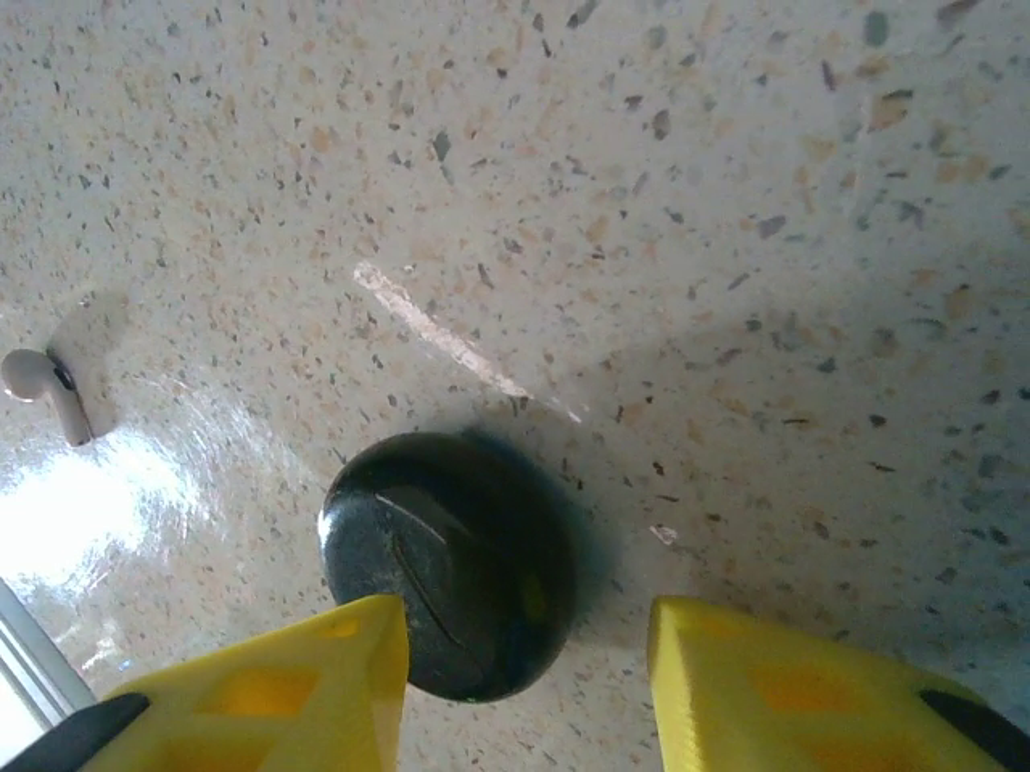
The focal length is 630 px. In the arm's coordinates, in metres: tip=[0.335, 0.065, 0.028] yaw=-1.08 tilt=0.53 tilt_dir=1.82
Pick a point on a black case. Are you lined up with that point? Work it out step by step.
Black case: at (448, 563)
Spot straight below the gripper: (537, 614)
Offset right in the image ≈ -0.013 m
Offset up in the image ≈ 0.008 m
Image right, in the arm's axes = (cos(yaw), sin(yaw)) = (cos(-1.08), sin(-1.08)) = (0.471, -0.882)
Image up, in the arm's axes = (-sin(yaw), cos(yaw)) = (0.882, 0.471)
Move = offset right * image right + offset up * image up = -0.013 * (0.471, -0.882) + 0.008 * (0.882, 0.471) = (0.001, 0.015) m
New position = tip + move = (0.335, 0.065) + (0.001, 0.015) = (0.336, 0.080) m
Distance to move = sqrt(0.001^2 + 0.015^2) = 0.015 m
Lined up (within 0.02 m)? 0.015 < 0.02, so yes
